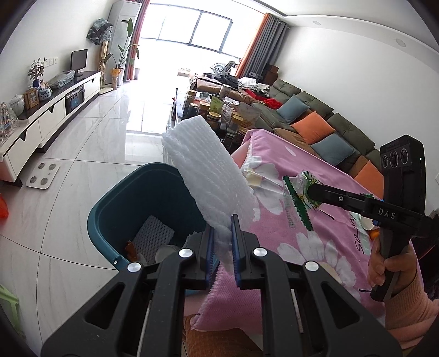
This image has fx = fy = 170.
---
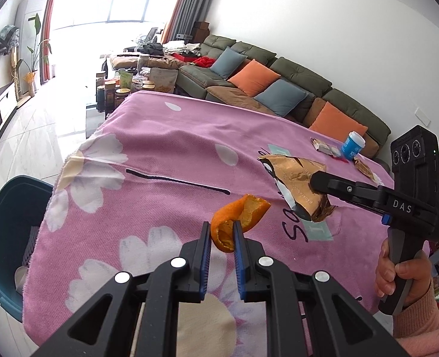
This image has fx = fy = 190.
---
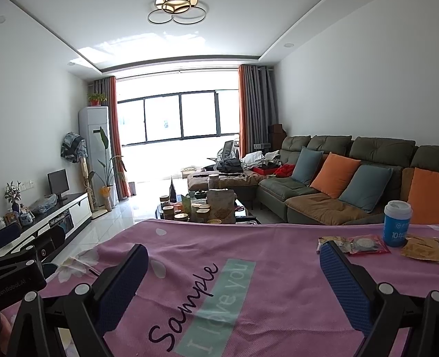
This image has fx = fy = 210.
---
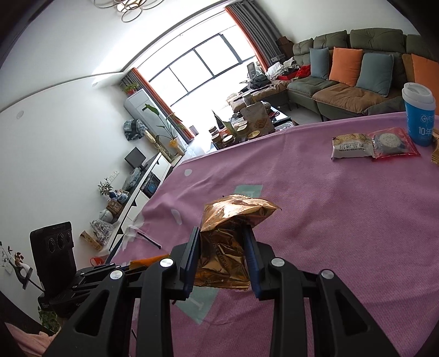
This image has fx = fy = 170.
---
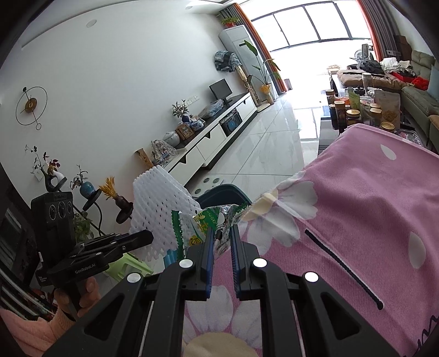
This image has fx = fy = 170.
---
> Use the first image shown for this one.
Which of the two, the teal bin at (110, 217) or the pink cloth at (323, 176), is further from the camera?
The pink cloth.
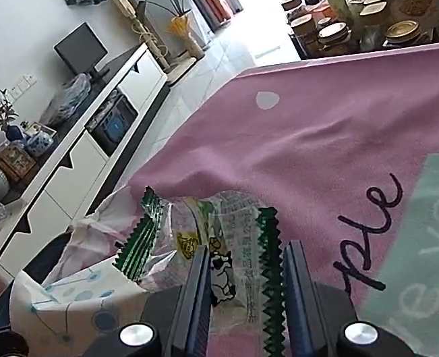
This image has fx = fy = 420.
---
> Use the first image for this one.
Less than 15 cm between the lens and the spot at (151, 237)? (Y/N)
N.
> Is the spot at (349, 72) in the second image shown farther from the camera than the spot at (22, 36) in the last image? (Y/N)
N.
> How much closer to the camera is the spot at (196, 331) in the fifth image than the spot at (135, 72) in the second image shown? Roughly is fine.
105 cm.
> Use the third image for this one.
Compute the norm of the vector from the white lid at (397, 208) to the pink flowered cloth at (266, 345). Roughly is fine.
Approximately 32 cm.
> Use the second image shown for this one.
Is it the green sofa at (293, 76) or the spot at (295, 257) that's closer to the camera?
The spot at (295, 257).
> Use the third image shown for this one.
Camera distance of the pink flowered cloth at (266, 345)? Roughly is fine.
Approximately 16 cm.
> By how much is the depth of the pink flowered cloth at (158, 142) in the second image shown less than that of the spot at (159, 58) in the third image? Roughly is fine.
282 cm.
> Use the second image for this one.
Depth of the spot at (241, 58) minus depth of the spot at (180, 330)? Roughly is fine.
Approximately 168 cm.
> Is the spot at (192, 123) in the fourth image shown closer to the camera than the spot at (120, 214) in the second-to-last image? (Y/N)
N.
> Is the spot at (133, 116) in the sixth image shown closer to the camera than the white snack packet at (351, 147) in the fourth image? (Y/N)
N.
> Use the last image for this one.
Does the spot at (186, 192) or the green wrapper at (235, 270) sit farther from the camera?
The spot at (186, 192).
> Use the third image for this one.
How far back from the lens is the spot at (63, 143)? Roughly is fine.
Approximately 243 cm.
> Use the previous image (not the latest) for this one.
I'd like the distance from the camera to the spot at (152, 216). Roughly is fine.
Approximately 20 cm.
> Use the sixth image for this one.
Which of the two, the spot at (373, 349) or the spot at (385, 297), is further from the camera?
The spot at (385, 297).
